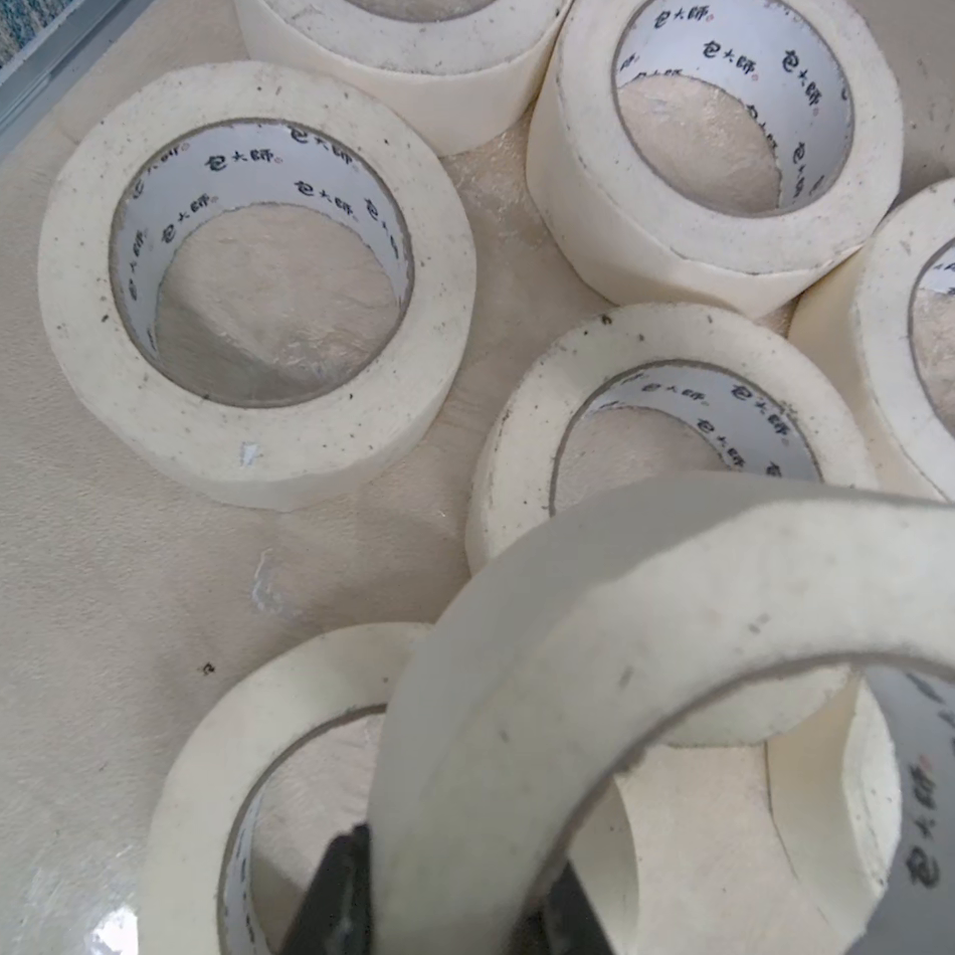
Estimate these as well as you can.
(1) width check, the art tape roll located at 243,134 vs 5.2 cm: is it wider
[1] Yes
[2] No
Solution: [1] Yes
(2) For this image, determine the depth of the art tape roll located at 243,134.
[1] 40.4 cm
[2] 19.4 cm
[3] 84.2 cm
[4] 175.4 cm
Solution: [2] 19.4 cm
